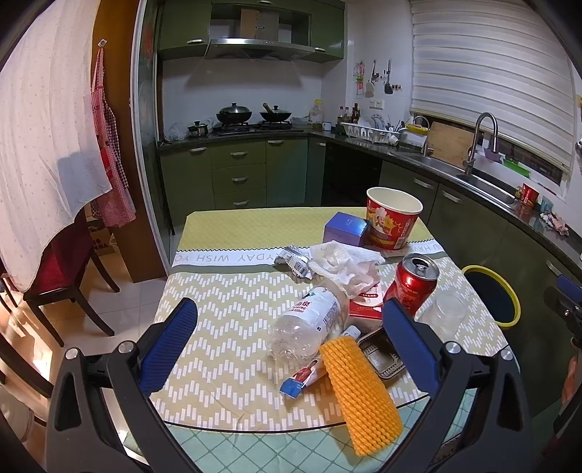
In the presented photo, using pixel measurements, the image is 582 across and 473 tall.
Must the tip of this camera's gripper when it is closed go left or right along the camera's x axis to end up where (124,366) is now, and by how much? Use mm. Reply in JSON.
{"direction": "left", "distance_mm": 55}

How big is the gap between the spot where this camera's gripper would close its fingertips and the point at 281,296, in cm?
23.7

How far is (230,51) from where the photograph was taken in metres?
1.41

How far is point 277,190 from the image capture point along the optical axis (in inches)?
79.21

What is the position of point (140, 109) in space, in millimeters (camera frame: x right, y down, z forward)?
(-833, -731, 899)

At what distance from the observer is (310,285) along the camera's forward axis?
0.38 meters

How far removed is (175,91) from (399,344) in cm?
235.1

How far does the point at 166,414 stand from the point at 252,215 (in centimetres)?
46.8

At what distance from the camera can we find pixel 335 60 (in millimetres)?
1819

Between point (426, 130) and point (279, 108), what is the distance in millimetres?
1498

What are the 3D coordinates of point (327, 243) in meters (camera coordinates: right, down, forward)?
(0.064, 0.007, 0.362)

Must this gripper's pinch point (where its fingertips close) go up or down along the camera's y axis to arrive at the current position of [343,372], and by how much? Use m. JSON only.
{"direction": "down", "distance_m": 0.103}

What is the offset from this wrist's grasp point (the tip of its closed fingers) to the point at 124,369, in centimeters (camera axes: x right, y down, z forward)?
(-5.5, 0.8, -8.0)

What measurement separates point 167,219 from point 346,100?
2.01 m

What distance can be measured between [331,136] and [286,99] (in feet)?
2.98

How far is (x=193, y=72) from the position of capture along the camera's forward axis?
1.54 metres

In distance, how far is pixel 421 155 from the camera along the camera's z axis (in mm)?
1286

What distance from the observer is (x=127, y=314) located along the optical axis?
1.07m

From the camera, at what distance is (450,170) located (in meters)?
1.02

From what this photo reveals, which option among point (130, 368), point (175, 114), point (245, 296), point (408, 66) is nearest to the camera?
point (130, 368)

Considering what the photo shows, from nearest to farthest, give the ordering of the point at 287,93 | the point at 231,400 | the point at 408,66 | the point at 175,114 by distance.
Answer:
the point at 231,400, the point at 408,66, the point at 175,114, the point at 287,93

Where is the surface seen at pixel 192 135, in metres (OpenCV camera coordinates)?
(-0.802, -0.874, 1.626)

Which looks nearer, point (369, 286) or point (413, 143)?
point (369, 286)

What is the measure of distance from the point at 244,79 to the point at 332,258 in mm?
2218

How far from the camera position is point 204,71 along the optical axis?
1585 millimetres

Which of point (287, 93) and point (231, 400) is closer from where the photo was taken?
point (231, 400)
